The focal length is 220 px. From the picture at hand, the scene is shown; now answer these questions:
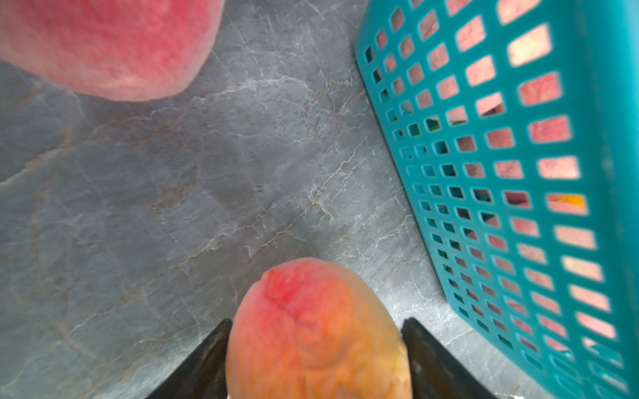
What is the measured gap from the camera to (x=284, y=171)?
0.395 feet

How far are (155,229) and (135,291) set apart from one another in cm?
2.5

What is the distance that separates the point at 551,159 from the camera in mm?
61

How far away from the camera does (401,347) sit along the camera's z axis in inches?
2.96

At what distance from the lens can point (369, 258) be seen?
5.60 inches

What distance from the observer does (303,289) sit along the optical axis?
7.1 cm

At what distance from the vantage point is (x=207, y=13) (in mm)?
63

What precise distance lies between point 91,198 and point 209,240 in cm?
4.7

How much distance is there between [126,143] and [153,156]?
0.010 metres

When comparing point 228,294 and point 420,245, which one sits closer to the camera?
point 228,294

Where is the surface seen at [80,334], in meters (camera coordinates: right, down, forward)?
(-0.094, 0.049, 0.088)

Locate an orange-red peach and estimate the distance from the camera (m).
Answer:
(311,349), 0.063 m

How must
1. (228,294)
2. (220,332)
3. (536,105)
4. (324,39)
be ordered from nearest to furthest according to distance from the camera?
(536,105) → (220,332) → (228,294) → (324,39)

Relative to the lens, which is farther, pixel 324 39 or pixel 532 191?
pixel 324 39

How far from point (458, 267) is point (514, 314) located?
0.031 meters

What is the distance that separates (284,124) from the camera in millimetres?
120

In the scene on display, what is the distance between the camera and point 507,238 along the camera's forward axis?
8.9 cm

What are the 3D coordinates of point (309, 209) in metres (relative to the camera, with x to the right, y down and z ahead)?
(-0.005, 0.004, 0.126)
